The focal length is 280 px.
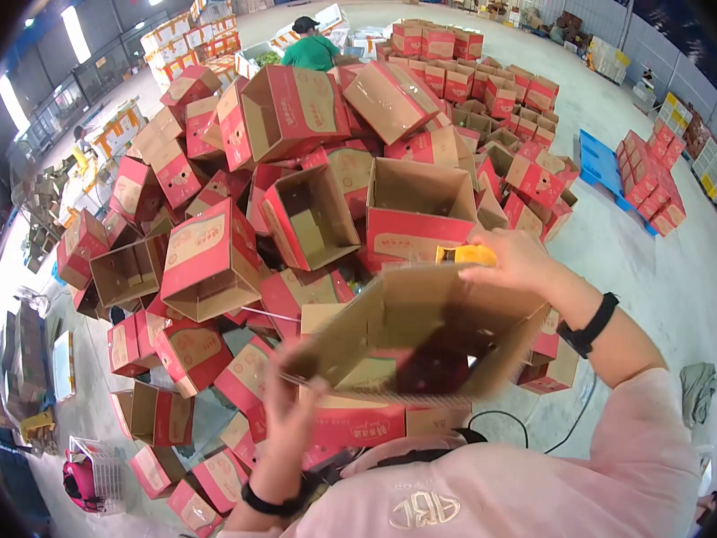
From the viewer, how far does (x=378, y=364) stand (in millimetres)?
639

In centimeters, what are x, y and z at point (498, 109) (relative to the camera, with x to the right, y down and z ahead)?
(115.5, -133.7, 178.7)

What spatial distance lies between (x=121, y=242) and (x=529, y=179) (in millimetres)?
2297

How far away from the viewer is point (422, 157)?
0.879m

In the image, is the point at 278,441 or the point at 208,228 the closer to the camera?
the point at 278,441

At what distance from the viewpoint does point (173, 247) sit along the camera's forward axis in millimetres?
723

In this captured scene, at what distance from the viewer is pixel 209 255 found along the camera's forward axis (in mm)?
665

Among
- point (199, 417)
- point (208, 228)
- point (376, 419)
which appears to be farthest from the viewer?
point (199, 417)

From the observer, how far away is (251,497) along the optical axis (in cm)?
23.0

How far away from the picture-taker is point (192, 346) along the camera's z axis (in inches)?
36.41

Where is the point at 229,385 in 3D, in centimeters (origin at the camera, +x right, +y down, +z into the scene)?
(-48.9, 43.6, 89.3)

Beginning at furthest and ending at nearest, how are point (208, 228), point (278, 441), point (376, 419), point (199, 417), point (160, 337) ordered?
1. point (199, 417)
2. point (160, 337)
3. point (208, 228)
4. point (376, 419)
5. point (278, 441)

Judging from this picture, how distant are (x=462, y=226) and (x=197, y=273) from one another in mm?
686

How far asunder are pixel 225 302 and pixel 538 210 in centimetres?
151.4

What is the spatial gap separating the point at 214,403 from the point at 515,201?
5.792ft

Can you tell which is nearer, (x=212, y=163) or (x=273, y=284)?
(x=273, y=284)

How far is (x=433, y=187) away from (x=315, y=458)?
0.898 meters

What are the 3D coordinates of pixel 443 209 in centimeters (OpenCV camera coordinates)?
(27.6, -19.6, 85.9)

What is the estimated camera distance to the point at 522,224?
1179mm

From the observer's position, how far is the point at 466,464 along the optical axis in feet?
0.648

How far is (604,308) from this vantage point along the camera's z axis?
8.96 inches

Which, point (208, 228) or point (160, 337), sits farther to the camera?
point (160, 337)

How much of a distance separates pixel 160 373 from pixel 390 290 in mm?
1435
